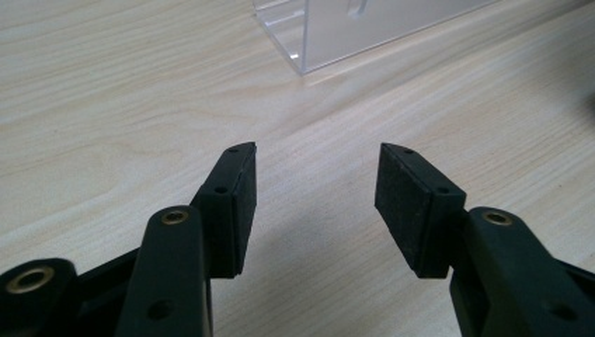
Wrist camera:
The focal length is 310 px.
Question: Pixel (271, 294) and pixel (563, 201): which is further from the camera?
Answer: pixel (563, 201)

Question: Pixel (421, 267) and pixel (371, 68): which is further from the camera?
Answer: pixel (371, 68)

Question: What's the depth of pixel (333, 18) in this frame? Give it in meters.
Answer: 0.150 meters

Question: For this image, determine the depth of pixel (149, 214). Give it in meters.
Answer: 0.133 meters

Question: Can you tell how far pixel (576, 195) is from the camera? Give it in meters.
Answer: 0.140 meters

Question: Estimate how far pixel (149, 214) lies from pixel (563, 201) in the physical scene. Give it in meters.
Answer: 0.187 meters

